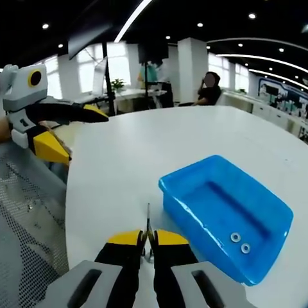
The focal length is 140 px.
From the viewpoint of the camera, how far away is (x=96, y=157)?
1.080ft

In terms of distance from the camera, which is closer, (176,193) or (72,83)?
(176,193)

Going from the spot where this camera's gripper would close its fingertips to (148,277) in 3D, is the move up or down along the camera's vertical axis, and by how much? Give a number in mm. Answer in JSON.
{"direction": "down", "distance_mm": 65}

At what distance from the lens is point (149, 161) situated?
305 mm

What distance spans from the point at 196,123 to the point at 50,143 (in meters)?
0.52

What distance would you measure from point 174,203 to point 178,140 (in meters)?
0.27

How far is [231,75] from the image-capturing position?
4512 millimetres

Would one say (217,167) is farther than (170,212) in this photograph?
Yes

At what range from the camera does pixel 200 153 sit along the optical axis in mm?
330

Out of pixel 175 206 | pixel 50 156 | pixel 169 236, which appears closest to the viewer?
pixel 169 236

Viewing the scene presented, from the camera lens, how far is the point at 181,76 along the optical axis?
3.73 metres

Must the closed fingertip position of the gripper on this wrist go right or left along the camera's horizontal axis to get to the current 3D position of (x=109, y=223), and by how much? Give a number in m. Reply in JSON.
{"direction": "left", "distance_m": 0.060}

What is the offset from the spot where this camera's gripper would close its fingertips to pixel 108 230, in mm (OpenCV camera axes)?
(-60, 35, 39)

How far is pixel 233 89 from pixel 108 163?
6.53 m

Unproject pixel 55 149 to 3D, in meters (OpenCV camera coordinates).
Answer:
(-0.097, -0.006, 0.108)

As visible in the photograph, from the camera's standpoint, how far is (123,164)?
0.30 metres

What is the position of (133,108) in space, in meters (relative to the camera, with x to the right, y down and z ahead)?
(-0.424, -0.978, 2.786)

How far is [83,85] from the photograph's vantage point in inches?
128.83

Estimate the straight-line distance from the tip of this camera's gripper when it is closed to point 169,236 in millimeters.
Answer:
41

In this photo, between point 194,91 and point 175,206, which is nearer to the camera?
point 175,206

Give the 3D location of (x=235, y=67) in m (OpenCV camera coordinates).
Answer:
(3.692, -3.998, 4.374)

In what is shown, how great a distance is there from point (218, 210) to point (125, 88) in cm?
436.0

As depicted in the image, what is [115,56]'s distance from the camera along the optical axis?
3.25 metres

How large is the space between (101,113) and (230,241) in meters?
0.28

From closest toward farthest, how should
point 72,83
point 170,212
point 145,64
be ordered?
point 170,212
point 145,64
point 72,83

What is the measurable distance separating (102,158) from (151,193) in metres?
0.17

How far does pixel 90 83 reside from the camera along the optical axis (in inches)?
131.02
